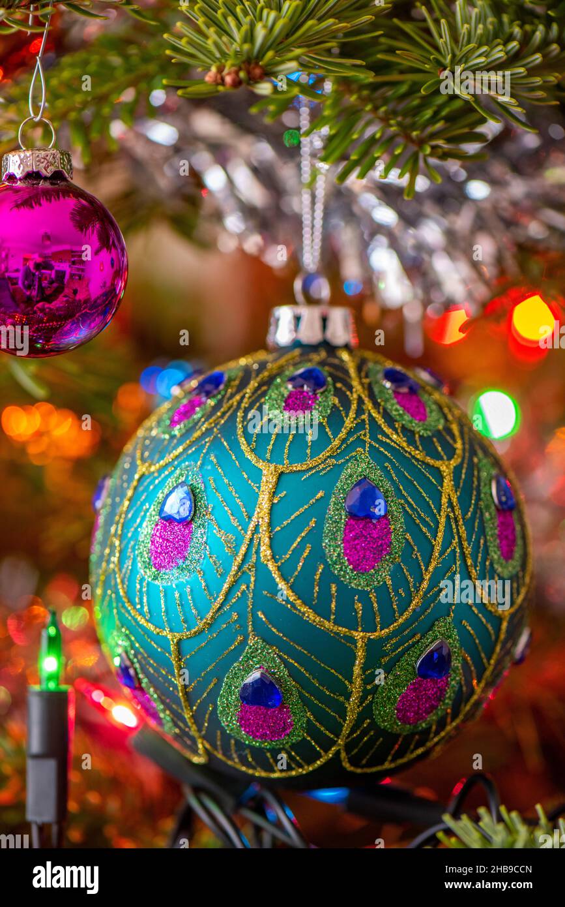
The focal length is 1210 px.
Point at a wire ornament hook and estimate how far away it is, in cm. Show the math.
Location: (42, 83)
Endpoints: (23, 150), (36, 8)
Span in pixels = √((36 - 23)² + (150 - 8)²) = 143 px
Actual span ≈ 2.4 cm
Depth = focal length × actual span / span in pixels = 1210 × 2.4 / 143 = 20.3 cm
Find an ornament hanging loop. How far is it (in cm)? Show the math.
Location: (313, 209)
Endpoints: (304, 77), (313, 302)
Span in pixels = √((313 - 304)² + (302 - 77)²) = 225 px
Actual span ≈ 4.7 cm
Depth = focal length × actual span / span in pixels = 1210 × 4.7 / 225 = 25.3 cm
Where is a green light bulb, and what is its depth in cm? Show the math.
Location: (50, 654)
Endpoints: (49, 688), (51, 611)
Span in pixels = √((51 - 49)² + (688 - 611)²) = 77 px
Actual span ≈ 1.5 cm
Depth = focal length × actual span / span in pixels = 1210 × 1.5 / 77 = 23.6 cm
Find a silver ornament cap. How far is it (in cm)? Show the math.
Location: (311, 327)
Endpoints: (269, 327), (355, 325)
Span in pixels = √((355 - 269)² + (327 - 325)²) = 86 px
Actual span ≈ 1.6 cm
Depth = focal length × actual span / span in pixels = 1210 × 1.6 / 86 = 22.5 cm
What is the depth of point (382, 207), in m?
0.282
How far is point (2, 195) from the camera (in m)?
0.191
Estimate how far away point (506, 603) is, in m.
0.219
